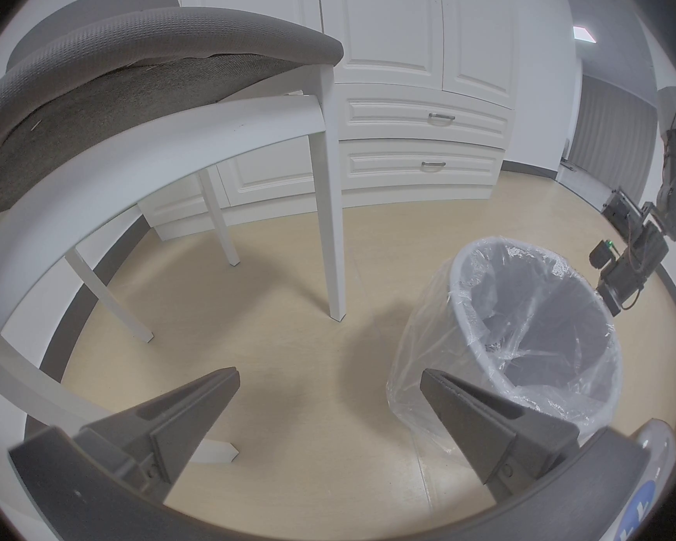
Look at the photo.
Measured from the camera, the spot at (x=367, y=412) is 29 centimeters away.
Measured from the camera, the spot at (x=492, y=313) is 23 centimeters away.
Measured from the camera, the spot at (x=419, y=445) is 24 centimeters away.
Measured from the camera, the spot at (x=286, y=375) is 34 centimeters away.
